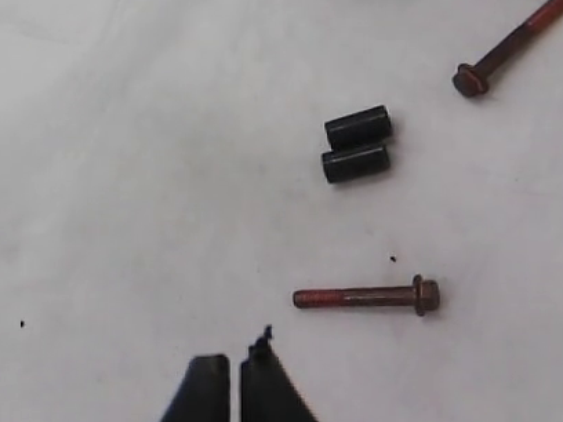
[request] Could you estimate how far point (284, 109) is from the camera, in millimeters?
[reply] Roughly 416 millimeters.
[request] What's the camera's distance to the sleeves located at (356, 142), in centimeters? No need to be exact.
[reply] The depth is 38 centimeters.
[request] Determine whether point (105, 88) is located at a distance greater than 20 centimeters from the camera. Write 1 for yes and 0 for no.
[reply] 1
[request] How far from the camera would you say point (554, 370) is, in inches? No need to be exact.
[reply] Depth: 13 inches.
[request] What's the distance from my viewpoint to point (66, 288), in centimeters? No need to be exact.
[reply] 42 centimeters.
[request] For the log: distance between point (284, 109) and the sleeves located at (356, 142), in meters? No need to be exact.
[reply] Straight line: 0.06 meters.
